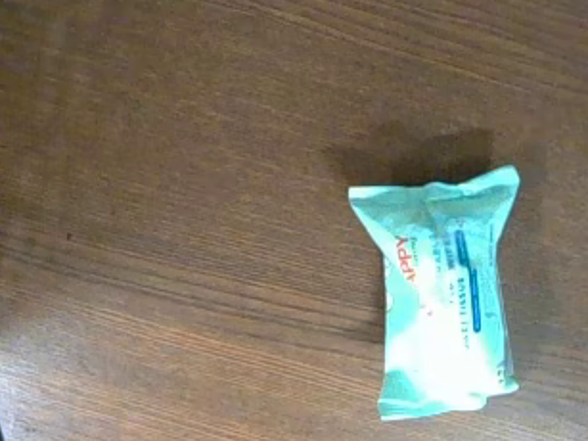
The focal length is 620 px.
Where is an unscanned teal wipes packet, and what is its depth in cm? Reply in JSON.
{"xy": [433, 225], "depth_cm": 31.0}
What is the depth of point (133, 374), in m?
0.358
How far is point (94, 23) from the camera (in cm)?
33.8
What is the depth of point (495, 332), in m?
0.310
